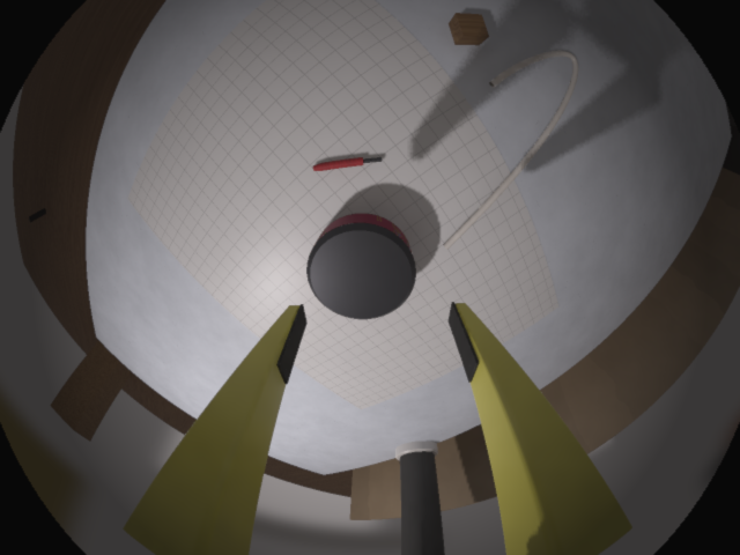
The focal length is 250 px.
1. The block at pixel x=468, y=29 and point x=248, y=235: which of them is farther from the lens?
point x=248, y=235
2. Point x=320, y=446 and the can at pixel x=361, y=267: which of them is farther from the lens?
point x=320, y=446
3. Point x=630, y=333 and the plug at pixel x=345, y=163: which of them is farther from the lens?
point x=630, y=333
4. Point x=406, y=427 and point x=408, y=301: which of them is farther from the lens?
point x=406, y=427
